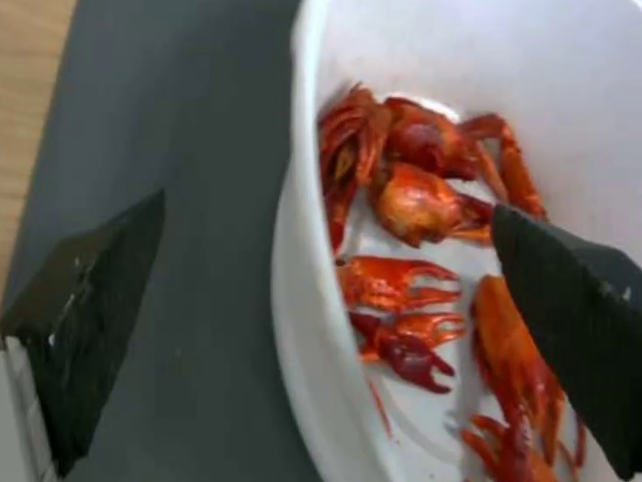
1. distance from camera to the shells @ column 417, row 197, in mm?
197 mm or so.
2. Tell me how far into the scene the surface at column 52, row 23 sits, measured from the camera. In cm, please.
Depth: 19.9 cm.
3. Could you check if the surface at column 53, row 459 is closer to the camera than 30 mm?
no
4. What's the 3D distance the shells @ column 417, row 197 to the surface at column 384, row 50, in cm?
That's roughly 5.9 cm.
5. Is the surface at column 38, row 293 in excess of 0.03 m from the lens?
yes
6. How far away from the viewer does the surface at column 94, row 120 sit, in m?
The depth is 0.194 m.
